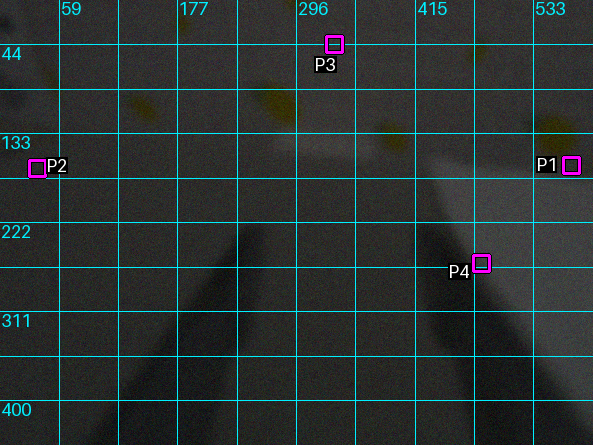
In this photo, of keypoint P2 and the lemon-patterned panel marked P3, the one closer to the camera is keypoint P2.
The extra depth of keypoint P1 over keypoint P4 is 0.553 m.
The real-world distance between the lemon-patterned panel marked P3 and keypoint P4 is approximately 0.650 m.
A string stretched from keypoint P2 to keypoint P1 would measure 0.951 m.
